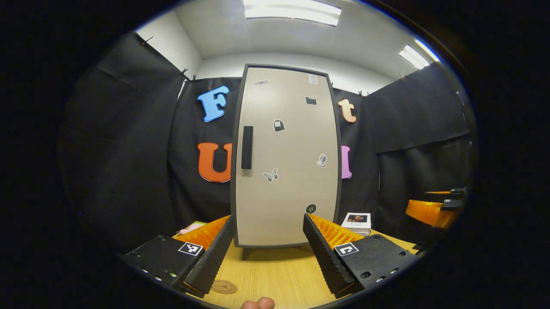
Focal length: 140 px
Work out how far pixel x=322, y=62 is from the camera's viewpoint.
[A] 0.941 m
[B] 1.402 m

[B] 1.402 m

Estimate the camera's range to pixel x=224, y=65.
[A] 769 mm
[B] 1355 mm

[B] 1355 mm

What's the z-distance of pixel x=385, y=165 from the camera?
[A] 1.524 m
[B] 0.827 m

[B] 0.827 m

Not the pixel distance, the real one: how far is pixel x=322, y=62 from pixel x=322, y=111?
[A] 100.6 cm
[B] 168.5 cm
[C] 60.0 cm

[B] 168.5 cm

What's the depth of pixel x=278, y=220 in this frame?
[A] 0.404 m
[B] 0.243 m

[A] 0.404 m

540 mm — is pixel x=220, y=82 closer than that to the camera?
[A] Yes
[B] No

[B] No

